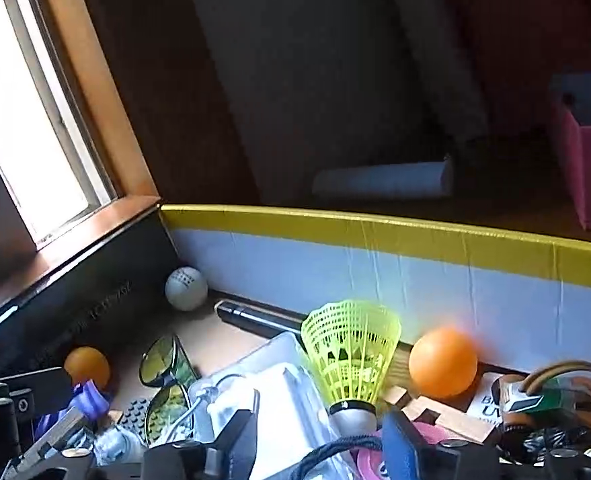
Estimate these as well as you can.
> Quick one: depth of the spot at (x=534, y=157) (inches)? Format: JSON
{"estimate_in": 21.6}
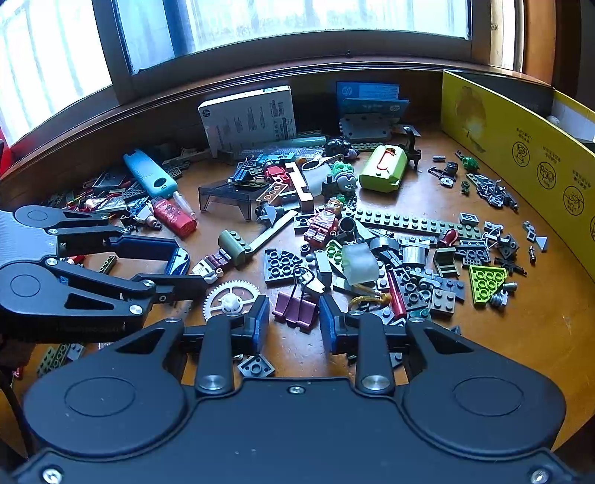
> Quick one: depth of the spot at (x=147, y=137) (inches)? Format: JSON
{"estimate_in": 14.1}
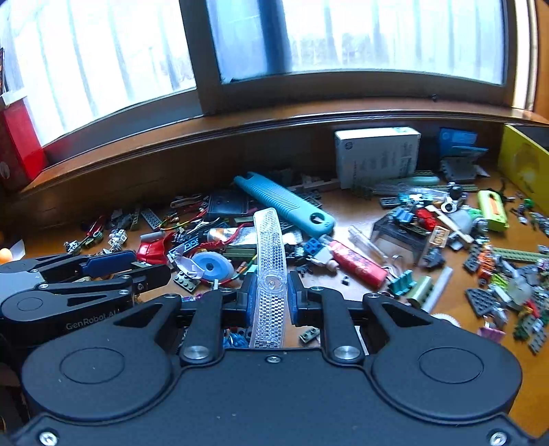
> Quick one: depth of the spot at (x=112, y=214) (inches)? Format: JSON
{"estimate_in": 14.9}
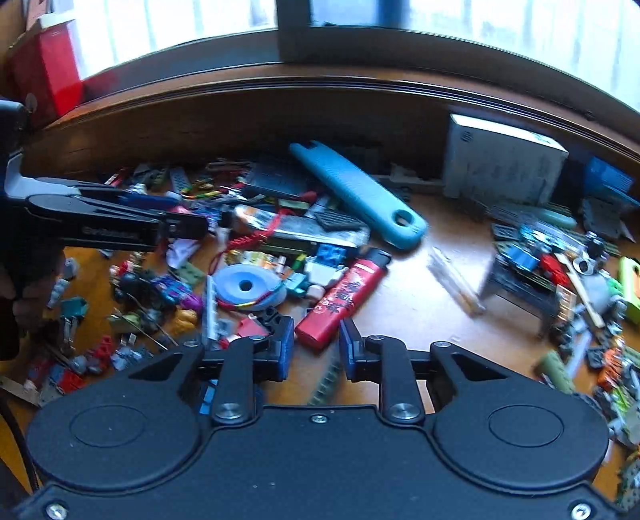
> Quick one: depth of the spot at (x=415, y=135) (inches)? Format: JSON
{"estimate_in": 10.4}
